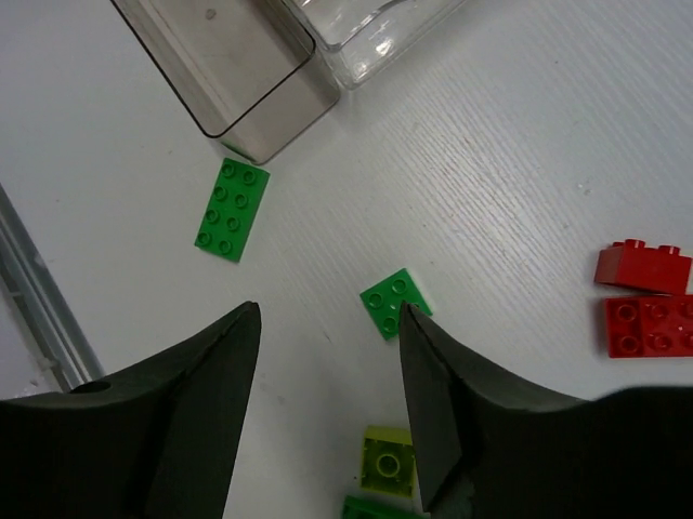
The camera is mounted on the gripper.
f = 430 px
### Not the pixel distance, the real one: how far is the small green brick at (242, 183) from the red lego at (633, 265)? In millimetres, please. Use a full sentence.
The distance from the small green brick at (242, 183) to the red lego at (633, 265) is 230 millimeters.

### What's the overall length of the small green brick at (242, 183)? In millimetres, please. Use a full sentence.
The longest side of the small green brick at (242, 183) is approximately 63 millimeters.

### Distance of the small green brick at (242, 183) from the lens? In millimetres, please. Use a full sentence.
Along the camera's viewing axis, the small green brick at (242, 183) is 279 millimeters out.

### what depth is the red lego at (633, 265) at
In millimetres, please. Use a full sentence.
From the viewpoint of this photo, the red lego at (633, 265) is 208 millimeters away.

